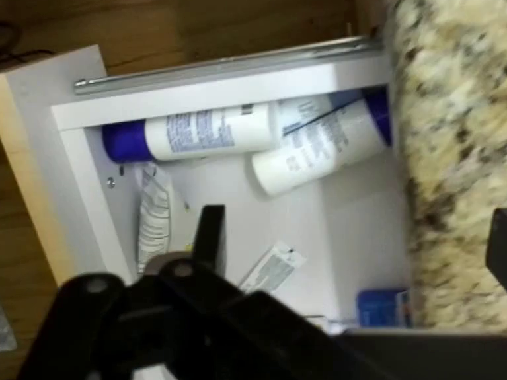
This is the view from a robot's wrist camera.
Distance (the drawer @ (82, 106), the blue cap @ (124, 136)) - 0.03 meters
